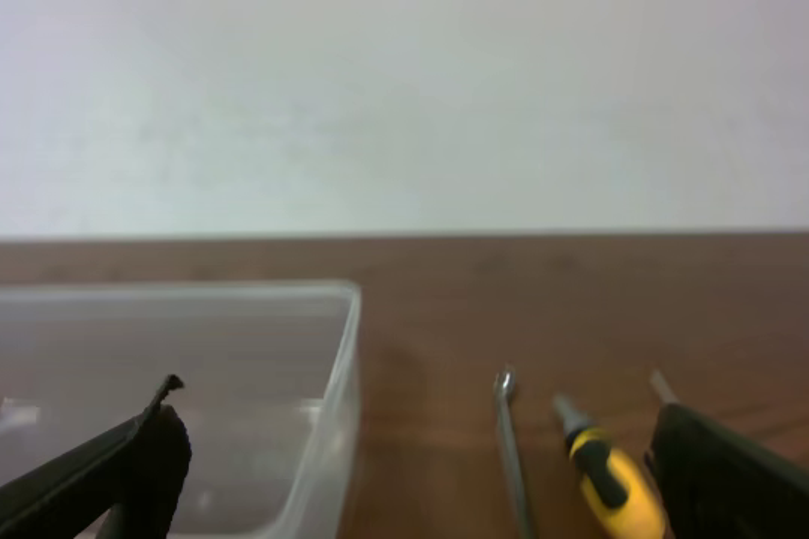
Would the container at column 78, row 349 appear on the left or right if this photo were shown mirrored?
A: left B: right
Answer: B
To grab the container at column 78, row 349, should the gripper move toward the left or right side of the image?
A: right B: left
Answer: B
